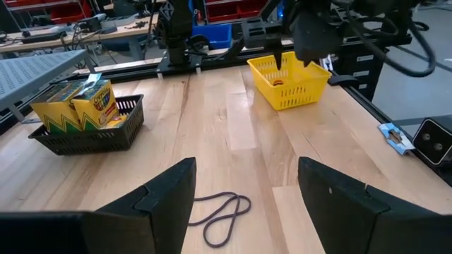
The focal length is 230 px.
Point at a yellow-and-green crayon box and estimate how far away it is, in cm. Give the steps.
Pixel: (52, 106)
Endpoints: (32, 107), (74, 107)
Apparent size = 74 - 32 = 42 px
Real size ≈ 5.9 cm
Distance from the camera = focal length × real size / apparent size = 230 × 5.9 / 42 = 32.3 cm
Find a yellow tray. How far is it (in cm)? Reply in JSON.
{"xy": [291, 87], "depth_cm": 39.5}
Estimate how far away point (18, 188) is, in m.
0.34
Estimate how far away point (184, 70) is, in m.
0.62
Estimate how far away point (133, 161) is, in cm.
35.6
